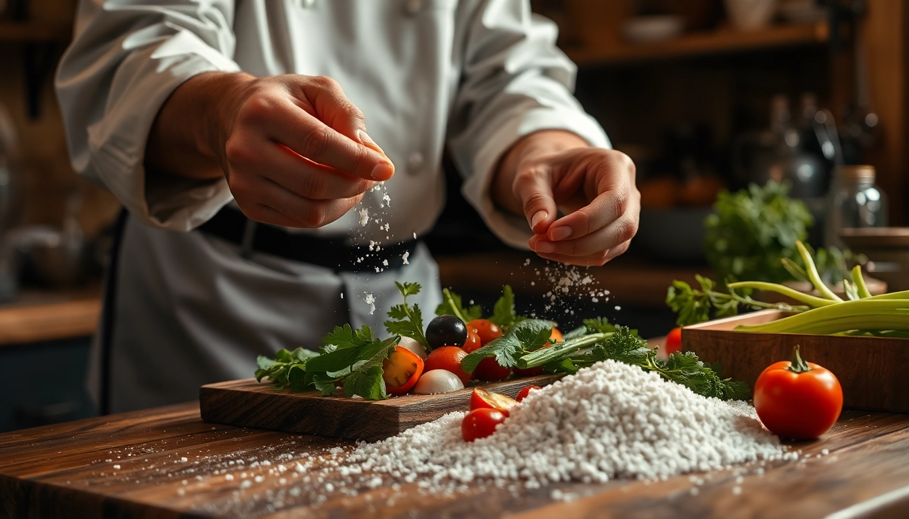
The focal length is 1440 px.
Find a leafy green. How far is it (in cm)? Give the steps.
Pixel: (649, 361)
Opposite edges: (551, 361), (747, 386)
Span in the image = √((747 − 551)² + (386 − 361)²) = 198 px
Actual span ≈ 15.8 cm
Distance from the camera = focal length × actual span ÷ span in the image = 1440 × 15.8 ÷ 198 = 114.9 cm
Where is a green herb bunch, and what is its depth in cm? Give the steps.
Pixel: (755, 232)
Opposite edges: (711, 266), (800, 201)
Span in the image = √((800 − 711)² + (266 − 201)²) = 110 px
Actual span ≈ 12.5 cm
Distance from the camera = focal length × actual span ÷ span in the image = 1440 × 12.5 ÷ 110 = 163.6 cm
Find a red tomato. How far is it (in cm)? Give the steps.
Pixel: (797, 398)
Opposite edges: (755, 388), (842, 409)
Span in the image = √((842 − 755)² + (409 − 388)²) = 89 px
Actual span ≈ 6.5 cm
Distance from the camera = focal length × actual span ÷ span in the image = 1440 × 6.5 ÷ 89 = 105.2 cm
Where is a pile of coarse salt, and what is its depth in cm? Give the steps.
Pixel: (580, 436)
Opposite edges: (347, 461), (758, 422)
Span in the image = √((758 − 347)² + (461 − 422)²) = 413 px
Actual span ≈ 28.7 cm
Distance from the camera = focal length × actual span ÷ span in the image = 1440 × 28.7 ÷ 413 = 100.1 cm
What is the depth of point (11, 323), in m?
1.92
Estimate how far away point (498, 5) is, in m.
1.62
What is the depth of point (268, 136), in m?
1.05
